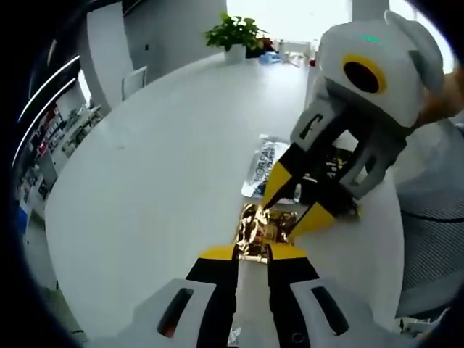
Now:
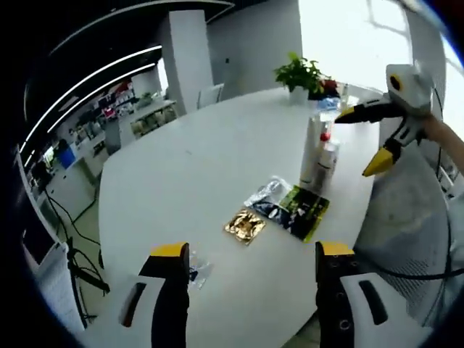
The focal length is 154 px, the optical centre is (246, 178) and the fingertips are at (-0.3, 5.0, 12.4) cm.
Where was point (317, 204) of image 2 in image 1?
[341, 159]
